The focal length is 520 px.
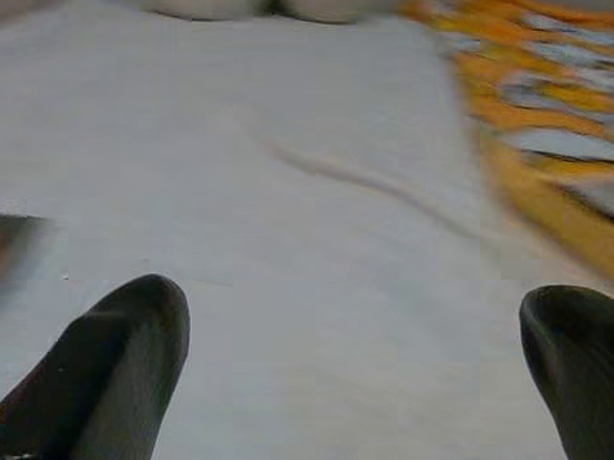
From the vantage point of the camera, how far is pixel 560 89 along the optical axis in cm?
75.7

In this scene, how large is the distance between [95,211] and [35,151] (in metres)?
0.15

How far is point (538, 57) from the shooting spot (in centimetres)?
92.2

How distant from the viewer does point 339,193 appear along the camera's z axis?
45.7 centimetres

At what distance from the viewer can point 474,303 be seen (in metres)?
0.33

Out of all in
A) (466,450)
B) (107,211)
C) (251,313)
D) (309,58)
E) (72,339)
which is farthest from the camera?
(309,58)

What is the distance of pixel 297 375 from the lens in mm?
281

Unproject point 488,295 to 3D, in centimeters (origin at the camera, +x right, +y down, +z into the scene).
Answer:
(12.0, 4.3, 33.7)

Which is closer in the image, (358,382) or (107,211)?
(358,382)

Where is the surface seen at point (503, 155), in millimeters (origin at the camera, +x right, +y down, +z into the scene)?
(194, -73, 508)

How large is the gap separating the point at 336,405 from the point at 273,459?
1.68 inches

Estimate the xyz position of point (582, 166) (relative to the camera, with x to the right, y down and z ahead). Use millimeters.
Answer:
(264, -60, 493)

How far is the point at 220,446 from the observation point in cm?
25.0

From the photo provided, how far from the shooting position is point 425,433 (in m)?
0.25

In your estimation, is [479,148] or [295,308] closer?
[295,308]

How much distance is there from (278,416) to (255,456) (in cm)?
2.3

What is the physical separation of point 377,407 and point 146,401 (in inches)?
8.17

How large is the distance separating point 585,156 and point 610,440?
0.52 m

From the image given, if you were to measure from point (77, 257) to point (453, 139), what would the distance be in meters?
0.39

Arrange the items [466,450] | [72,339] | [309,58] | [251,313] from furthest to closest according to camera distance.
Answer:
[309,58]
[251,313]
[466,450]
[72,339]

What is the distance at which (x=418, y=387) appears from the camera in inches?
10.83

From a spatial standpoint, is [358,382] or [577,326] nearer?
[577,326]

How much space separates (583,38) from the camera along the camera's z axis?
1093 millimetres
